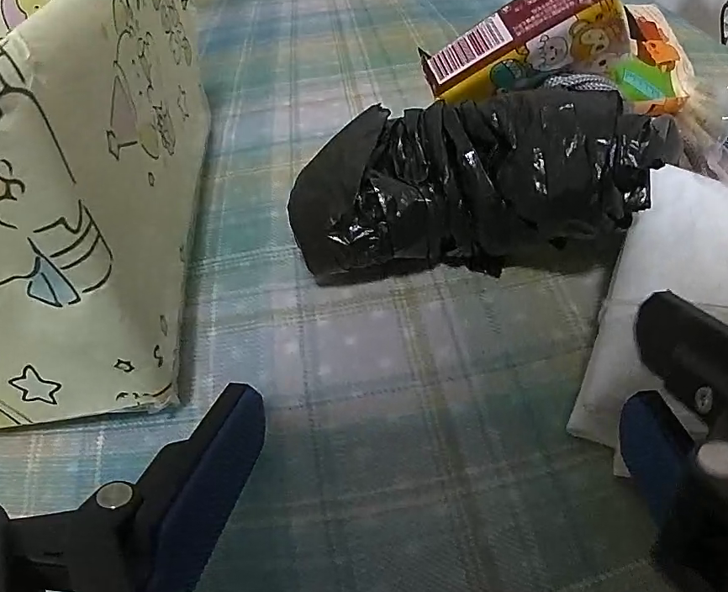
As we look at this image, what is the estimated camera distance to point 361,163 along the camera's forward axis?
14.2cm

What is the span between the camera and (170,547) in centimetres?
7.1

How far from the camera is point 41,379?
11.0cm

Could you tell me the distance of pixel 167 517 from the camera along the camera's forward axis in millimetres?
73

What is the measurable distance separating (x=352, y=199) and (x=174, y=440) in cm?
8.0

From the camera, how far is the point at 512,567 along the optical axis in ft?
0.323

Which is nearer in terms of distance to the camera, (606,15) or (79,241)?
(79,241)

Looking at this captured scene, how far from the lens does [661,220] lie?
0.398 ft

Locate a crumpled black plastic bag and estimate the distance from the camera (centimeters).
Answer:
[476,185], 13.3 centimeters

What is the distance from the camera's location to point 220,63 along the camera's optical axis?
28.9cm

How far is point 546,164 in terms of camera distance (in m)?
0.124

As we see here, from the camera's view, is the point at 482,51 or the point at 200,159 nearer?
the point at 482,51

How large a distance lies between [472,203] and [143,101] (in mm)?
96

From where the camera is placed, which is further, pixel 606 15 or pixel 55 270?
pixel 606 15

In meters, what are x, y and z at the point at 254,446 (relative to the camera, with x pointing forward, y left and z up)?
(0.112, 0.025, -0.034)

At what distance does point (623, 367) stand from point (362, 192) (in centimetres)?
8.0

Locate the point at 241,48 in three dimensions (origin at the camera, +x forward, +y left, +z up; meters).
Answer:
(0.301, 0.084, 0.157)

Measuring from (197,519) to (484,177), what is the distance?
0.348ft
